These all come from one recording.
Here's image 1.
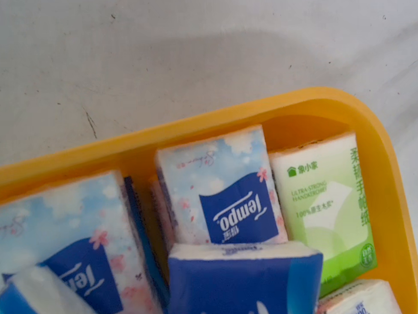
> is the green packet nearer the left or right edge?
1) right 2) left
1
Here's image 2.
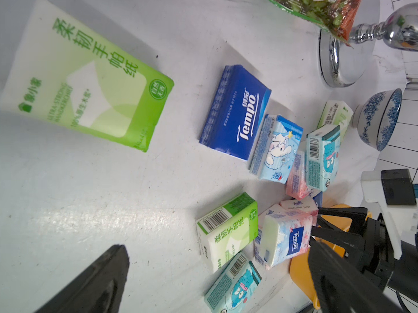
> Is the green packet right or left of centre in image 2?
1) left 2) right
1
